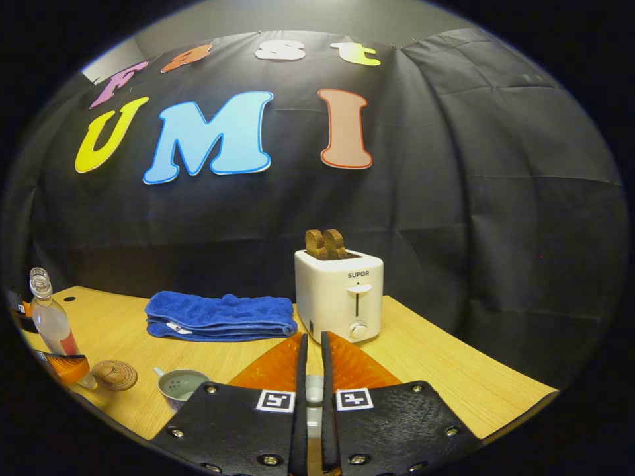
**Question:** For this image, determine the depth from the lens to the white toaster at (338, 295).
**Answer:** 28.2cm

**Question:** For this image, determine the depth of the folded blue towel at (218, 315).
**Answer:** 34.6cm

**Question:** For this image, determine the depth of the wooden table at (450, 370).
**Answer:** 18.5cm

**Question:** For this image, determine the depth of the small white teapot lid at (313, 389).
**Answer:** 7.1cm

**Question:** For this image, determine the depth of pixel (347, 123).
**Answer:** 52.1cm

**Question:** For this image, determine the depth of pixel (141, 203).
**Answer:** 39.4cm

